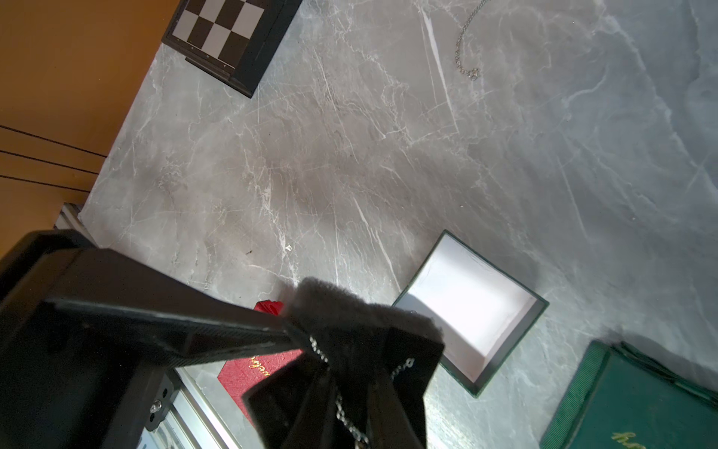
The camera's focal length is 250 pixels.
1. quick q: point (558, 219) farther from cam than point (588, 392)?
(a) Yes (b) No
a
2. quick q: point (638, 95) farther from cam than point (602, 371)?
(a) No (b) Yes
b
3. quick q: point (546, 164) farther from cam than point (233, 51)?
(a) No (b) Yes
a
4. Estimate how far from the lens point (188, 399) is.
(a) 54.7 cm (b) 30.8 cm
b
